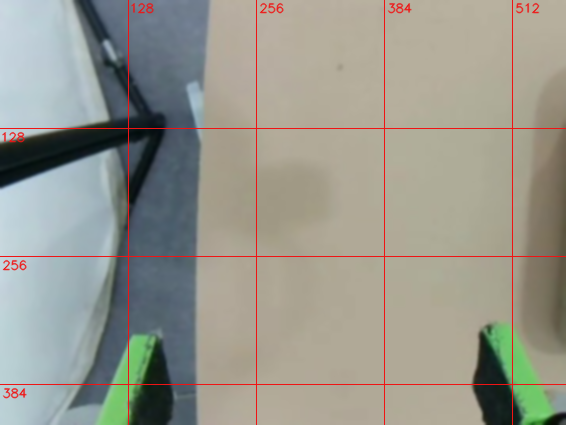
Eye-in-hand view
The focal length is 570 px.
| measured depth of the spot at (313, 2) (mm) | 306 |
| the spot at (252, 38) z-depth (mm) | 312 |
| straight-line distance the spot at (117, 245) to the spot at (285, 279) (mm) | 963 |
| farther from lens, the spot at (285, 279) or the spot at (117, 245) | spot at (117, 245) |
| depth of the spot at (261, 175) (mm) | 330 |
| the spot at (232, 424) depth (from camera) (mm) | 370 |
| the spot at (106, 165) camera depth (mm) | 1114 |
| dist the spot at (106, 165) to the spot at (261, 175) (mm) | 859 |
